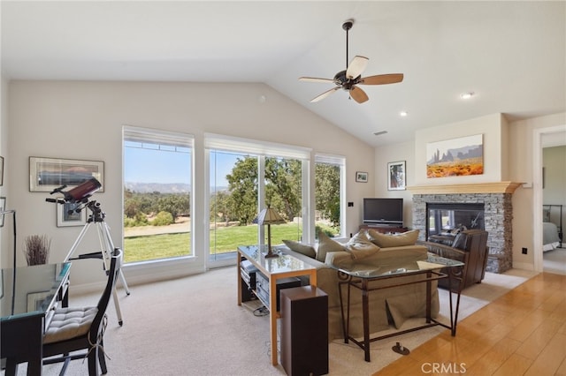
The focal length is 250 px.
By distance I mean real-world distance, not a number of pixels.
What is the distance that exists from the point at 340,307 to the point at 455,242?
6.94 feet

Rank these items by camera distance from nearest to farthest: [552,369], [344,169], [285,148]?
[552,369] → [285,148] → [344,169]

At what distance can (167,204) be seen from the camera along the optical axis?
13.3 feet

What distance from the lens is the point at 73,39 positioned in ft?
7.82

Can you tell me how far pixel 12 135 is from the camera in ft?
9.78

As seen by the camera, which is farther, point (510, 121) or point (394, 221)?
point (394, 221)

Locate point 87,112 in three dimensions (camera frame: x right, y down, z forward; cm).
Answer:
(-262, -101, 338)

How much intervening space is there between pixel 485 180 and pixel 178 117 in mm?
5359

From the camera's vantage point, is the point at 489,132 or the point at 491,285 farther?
the point at 489,132

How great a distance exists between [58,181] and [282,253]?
9.78 feet

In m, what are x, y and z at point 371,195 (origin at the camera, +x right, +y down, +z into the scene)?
(2.37, 0.20, 6.74)

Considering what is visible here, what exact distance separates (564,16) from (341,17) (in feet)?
7.56

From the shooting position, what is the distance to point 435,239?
3752mm

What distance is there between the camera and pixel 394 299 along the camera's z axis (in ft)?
7.89

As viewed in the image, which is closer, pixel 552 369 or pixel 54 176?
pixel 552 369

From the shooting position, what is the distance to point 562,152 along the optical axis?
257 inches

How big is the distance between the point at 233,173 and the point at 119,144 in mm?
1828

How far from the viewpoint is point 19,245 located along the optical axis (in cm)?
300

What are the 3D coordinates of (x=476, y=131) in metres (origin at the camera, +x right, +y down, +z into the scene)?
(3.48, -1.01, 4.55)

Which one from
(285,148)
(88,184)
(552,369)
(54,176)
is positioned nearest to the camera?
(552,369)

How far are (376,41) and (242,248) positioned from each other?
3.19 meters

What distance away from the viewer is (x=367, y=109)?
16.6 ft

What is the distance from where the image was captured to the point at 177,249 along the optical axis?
4113mm
